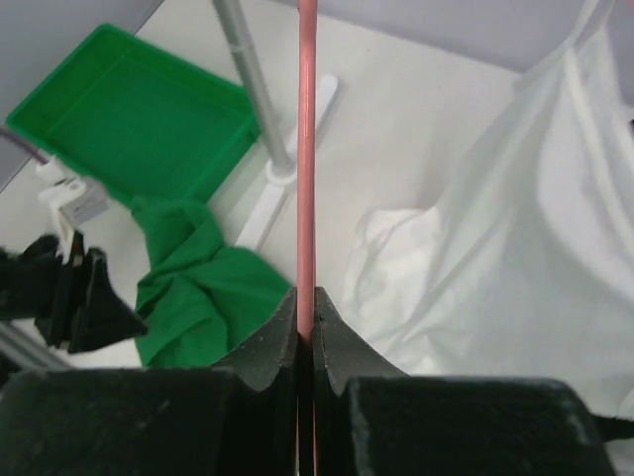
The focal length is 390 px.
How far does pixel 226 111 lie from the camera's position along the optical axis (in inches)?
25.45

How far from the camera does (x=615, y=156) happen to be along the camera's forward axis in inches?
9.39

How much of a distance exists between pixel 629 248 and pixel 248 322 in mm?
393

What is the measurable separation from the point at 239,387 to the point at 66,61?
808 mm

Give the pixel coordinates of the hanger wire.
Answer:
(307, 149)

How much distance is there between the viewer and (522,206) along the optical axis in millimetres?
303

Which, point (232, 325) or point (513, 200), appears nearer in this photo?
point (513, 200)

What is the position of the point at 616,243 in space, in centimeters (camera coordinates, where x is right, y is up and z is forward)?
(18.1, -0.1, 23.2)

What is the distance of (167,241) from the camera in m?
0.526

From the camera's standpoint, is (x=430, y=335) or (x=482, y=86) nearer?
(x=430, y=335)

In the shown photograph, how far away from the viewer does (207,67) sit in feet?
2.272

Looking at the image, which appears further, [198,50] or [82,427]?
[198,50]

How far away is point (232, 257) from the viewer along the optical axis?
51.2 cm

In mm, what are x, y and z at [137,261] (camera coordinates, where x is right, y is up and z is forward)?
(-266, -29, 571)

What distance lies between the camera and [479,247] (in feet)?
1.205

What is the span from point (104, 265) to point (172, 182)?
279 mm

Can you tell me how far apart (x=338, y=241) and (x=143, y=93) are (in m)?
0.450

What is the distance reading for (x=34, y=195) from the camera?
0.637m
